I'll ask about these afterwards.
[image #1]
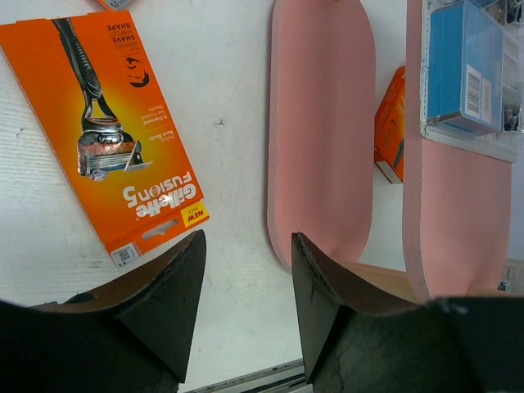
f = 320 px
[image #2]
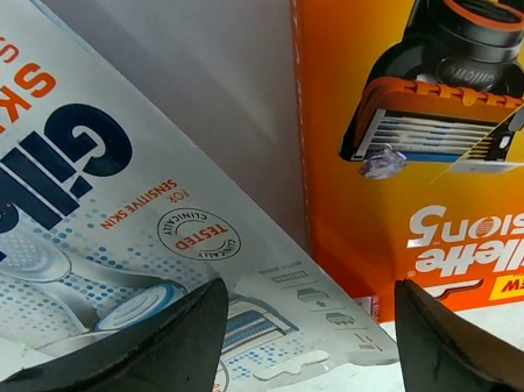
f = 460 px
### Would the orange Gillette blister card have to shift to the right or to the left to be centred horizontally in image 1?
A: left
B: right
B

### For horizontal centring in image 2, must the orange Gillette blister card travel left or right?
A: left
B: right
A

